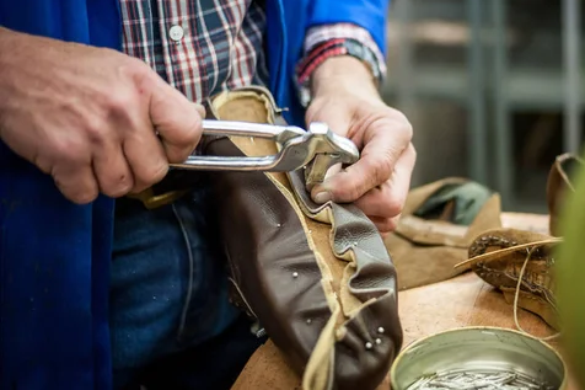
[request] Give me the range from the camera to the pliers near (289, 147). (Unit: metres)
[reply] ~1.050m.
